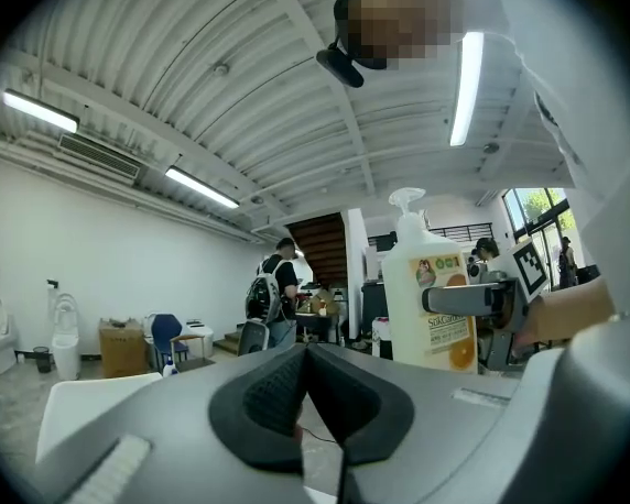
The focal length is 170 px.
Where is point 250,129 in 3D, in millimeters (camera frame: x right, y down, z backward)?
(-672, -1326, -1490)

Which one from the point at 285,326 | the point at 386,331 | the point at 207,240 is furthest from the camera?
the point at 207,240

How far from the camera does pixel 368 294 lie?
8.143 feet

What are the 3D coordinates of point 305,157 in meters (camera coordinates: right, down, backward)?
(-0.113, -1.216, -1.992)

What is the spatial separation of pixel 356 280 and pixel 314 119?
93.27 inches

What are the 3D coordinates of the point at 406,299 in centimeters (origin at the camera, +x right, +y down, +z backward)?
(10.8, 5.5, -17.7)

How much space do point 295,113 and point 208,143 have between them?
1064 mm

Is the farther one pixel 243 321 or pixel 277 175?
pixel 243 321

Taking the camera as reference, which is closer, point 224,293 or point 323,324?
point 323,324

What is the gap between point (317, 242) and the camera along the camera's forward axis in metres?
3.792

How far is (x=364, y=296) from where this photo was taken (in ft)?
8.273

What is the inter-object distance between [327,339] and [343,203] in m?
2.156

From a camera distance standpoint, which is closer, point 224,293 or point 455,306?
point 455,306

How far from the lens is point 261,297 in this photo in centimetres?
136.3

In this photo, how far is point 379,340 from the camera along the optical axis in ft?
5.388

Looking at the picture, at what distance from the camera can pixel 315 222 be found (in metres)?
3.472

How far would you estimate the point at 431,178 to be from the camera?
2.236 m

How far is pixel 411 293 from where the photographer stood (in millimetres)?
175

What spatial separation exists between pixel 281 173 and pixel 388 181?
5.416ft

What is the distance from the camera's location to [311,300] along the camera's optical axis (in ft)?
8.328

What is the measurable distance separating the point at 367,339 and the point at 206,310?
298.3 centimetres

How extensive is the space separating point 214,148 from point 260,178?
0.807 meters

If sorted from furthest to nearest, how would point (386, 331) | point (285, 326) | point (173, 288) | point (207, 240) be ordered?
point (207, 240)
point (173, 288)
point (386, 331)
point (285, 326)
